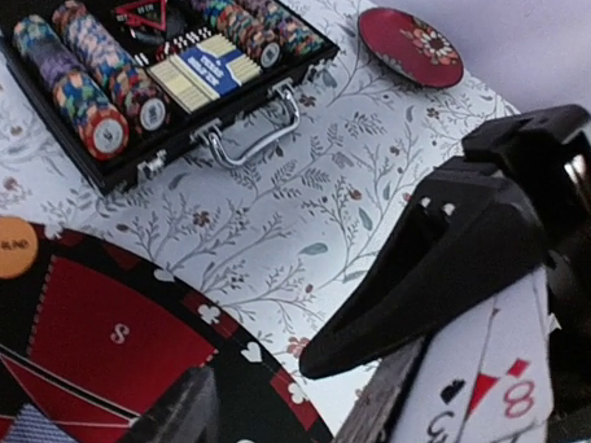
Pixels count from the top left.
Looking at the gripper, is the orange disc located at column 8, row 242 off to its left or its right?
left

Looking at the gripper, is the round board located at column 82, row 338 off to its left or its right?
left

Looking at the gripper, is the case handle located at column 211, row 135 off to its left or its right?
left

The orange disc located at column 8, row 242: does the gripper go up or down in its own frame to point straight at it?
down

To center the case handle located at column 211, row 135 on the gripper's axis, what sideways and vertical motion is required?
left: 9.7 centimetres, then down: 4.4 centimetres

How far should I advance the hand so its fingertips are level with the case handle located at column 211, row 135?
27.0 centimetres

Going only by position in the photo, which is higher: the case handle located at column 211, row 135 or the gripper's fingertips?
the case handle located at column 211, row 135

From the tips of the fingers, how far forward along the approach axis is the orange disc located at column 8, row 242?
14.4 centimetres

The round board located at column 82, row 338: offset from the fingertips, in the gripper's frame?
left: 16.3 centimetres, then down: 12.2 centimetres, then forward: 10.9 centimetres

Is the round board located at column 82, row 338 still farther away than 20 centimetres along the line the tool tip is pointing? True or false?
false

